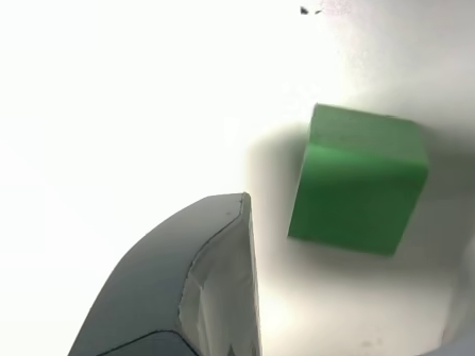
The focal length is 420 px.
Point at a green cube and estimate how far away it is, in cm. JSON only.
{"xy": [367, 167], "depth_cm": 13.4}
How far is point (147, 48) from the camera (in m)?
0.164
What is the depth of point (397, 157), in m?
0.132
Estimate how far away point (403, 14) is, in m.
0.142
